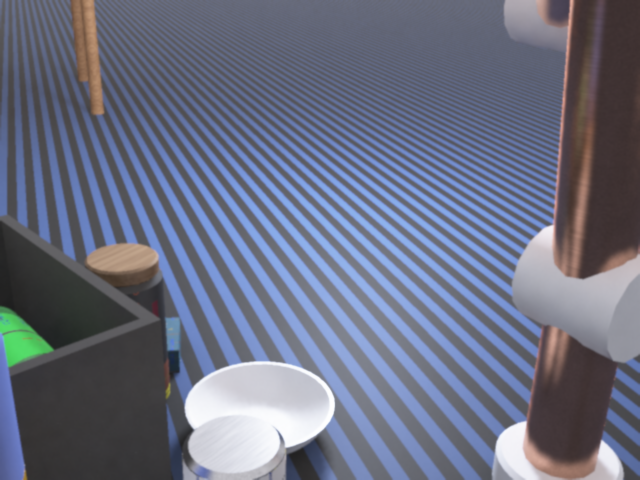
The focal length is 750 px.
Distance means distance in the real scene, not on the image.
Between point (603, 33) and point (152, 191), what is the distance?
93.2 centimetres

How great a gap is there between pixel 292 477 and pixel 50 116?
130.3cm

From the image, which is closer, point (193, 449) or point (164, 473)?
point (193, 449)

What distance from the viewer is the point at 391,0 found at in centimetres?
421.9

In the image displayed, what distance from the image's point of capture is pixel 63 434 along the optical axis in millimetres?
499

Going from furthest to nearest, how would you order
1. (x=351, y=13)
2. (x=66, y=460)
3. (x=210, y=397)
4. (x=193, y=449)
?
(x=351, y=13), (x=210, y=397), (x=66, y=460), (x=193, y=449)

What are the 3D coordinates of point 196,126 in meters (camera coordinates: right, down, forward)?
(-0.271, -0.249, 1.645)

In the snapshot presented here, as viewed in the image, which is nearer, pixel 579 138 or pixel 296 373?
pixel 579 138

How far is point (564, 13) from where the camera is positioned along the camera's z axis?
633 millimetres

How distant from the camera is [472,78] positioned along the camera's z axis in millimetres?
2219

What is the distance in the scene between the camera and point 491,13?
376.3 centimetres

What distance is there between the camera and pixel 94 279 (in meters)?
0.580

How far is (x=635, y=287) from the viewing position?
1.650ft

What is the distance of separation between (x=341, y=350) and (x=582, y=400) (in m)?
0.310

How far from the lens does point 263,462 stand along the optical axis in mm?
463

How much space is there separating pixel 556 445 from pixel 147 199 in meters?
0.826

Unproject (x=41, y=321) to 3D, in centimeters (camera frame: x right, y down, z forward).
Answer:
(-25.0, 7.3, 67.5)
